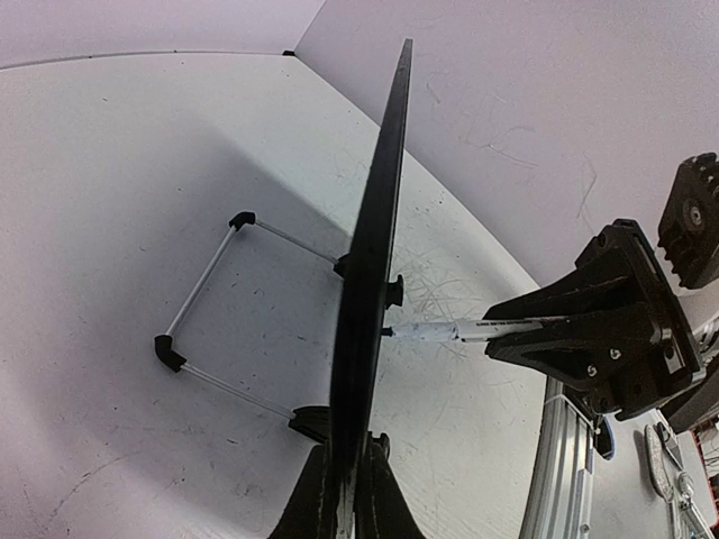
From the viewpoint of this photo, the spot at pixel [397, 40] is 643mm away.
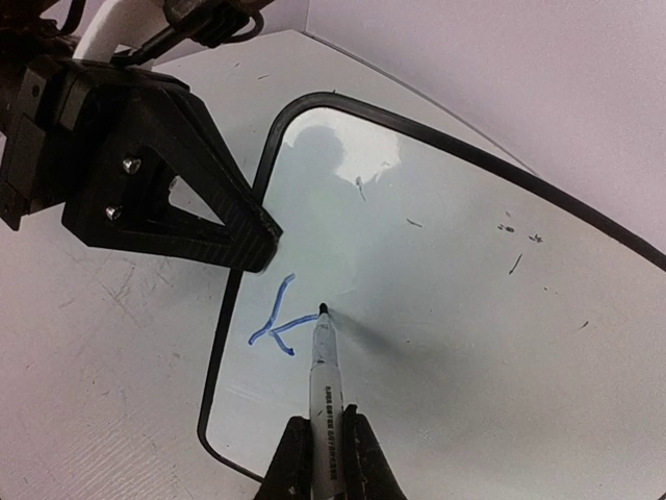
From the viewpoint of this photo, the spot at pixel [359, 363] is 140mm away.
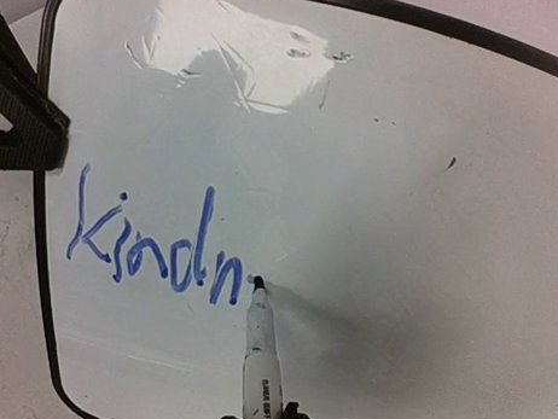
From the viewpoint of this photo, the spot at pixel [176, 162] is 126mm away.
